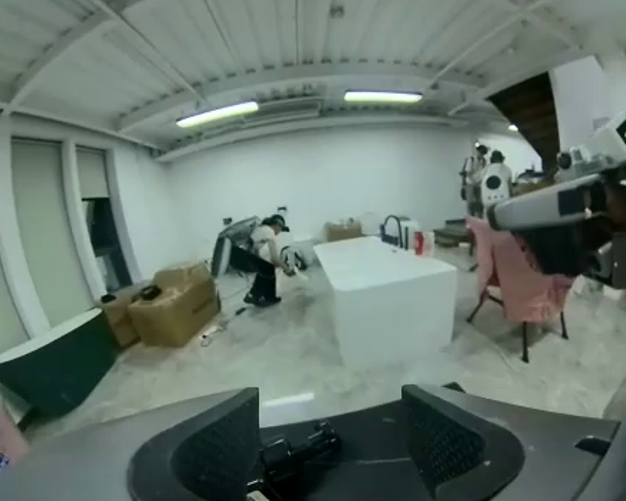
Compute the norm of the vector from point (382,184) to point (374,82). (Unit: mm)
They're about 1886 mm apart.
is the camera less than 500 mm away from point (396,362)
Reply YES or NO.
NO.
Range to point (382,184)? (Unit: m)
The depth is 4.24 m.
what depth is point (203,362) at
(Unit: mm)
It's about 1542 mm away.
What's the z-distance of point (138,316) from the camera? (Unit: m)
Roughly 1.78 m from the viewpoint.
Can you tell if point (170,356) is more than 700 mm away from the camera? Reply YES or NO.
YES.
